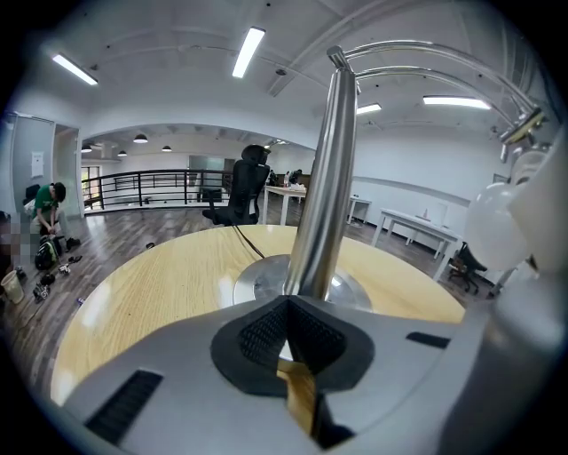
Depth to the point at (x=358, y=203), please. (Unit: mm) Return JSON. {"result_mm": 4195}
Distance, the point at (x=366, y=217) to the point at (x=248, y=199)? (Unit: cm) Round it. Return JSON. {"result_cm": 407}
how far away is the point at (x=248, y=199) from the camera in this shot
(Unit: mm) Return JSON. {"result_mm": 1306}
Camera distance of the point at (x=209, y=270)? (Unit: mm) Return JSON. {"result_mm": 197}
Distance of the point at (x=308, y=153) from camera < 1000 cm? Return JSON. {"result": true}
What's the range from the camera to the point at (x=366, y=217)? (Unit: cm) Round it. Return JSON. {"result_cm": 404}
